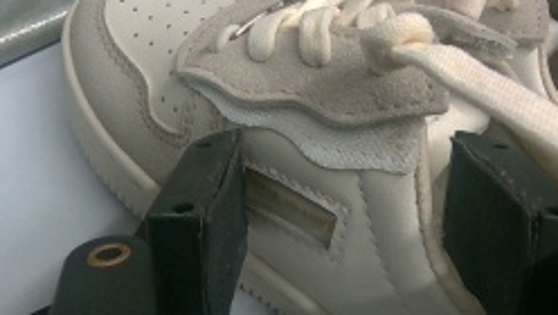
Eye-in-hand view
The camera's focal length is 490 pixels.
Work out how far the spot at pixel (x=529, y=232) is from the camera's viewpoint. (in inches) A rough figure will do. 3 in.
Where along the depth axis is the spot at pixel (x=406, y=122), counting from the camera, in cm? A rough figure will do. 9 cm.
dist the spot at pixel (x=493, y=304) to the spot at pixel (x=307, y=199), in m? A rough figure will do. 0.04 m.
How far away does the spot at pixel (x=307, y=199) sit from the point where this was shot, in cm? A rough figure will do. 10 cm.
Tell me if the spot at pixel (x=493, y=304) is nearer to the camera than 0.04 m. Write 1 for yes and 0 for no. 0
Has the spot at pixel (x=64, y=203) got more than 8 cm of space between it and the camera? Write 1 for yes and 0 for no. 1
